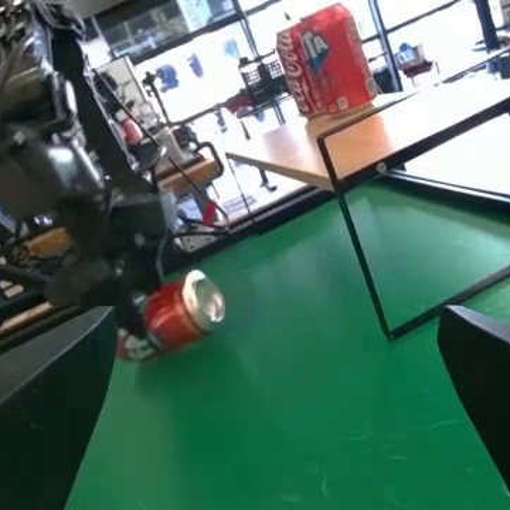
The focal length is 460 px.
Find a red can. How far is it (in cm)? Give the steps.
Pixel: (186, 306)
Edges: (153, 294), (180, 346)
Size in pixels = sqrt((180 - 153)^2 + (346 - 294)^2) = 59 px
Physical size ≈ 6.0 cm
Distance from the camera = focal length * physical size / size in pixels = 460 * 6.0 / 59 = 46.8 cm
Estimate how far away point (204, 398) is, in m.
0.425
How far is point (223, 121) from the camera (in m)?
3.232
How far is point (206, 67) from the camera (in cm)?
312.9
